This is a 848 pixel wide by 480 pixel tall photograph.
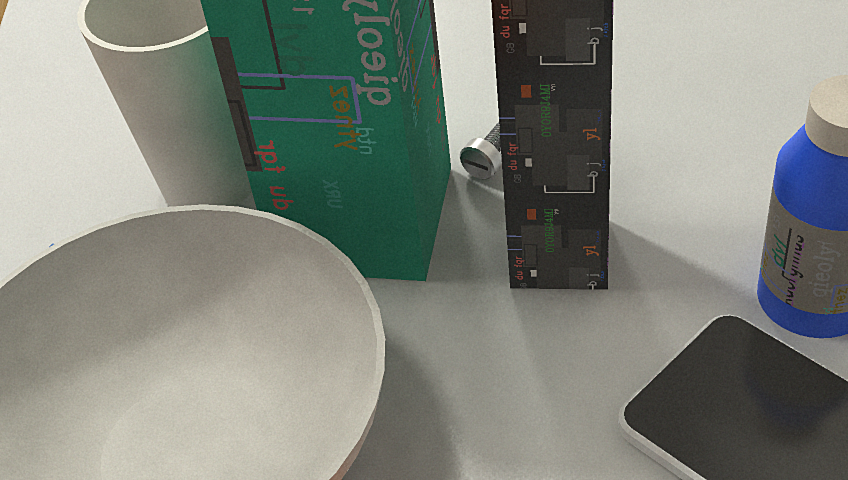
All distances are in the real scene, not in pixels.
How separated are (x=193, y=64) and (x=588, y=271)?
0.186 metres

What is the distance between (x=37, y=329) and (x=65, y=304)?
15mm

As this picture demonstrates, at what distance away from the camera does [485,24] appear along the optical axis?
65.8cm

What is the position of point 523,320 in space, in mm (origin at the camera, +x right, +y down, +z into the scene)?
(42, 34, 512)

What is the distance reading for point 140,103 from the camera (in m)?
0.520

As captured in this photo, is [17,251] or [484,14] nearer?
[17,251]

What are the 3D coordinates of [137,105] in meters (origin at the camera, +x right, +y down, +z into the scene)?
(-0.122, -0.057, 0.522)

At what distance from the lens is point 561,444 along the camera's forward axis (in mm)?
468

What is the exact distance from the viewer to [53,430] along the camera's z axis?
18.95 inches

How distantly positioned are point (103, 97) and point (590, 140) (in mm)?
300

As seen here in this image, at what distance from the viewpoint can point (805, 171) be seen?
443 mm

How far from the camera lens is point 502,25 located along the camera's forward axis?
425mm

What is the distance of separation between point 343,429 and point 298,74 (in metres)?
0.134

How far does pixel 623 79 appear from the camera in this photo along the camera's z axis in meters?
0.615

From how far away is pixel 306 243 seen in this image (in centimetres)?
48.4

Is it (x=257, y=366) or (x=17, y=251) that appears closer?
(x=257, y=366)

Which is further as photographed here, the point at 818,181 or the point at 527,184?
the point at 527,184
